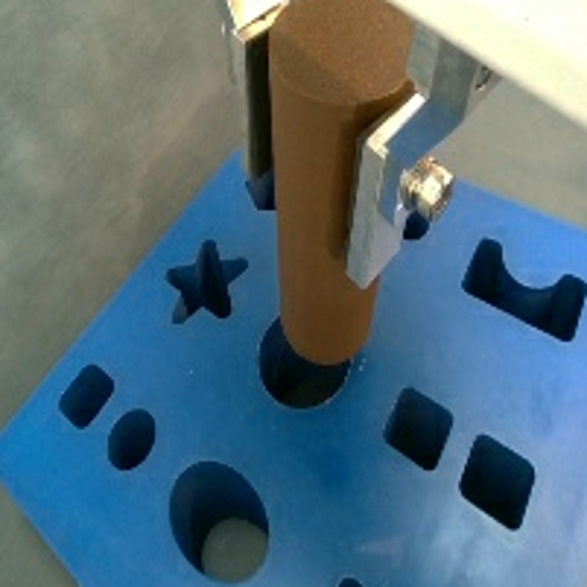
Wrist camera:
Query: What's the z-distance of the point at (x=559, y=506) from the camera, in inches?
Result: 6.6
Query: What's the z-distance of the point at (x=366, y=48) from the camera, in inches?
Result: 5.2
Query: What's the z-distance of the point at (x=331, y=454) from the camera, in inches?
Result: 7.5
Query: What's the z-distance of the point at (x=153, y=457) from the camera, in inches?
Result: 7.8
Query: What's the z-distance of the point at (x=311, y=384) from the camera, in inches?
Result: 10.2
Query: What's the z-distance of the point at (x=246, y=521) from the camera, in inches?
Result: 9.0
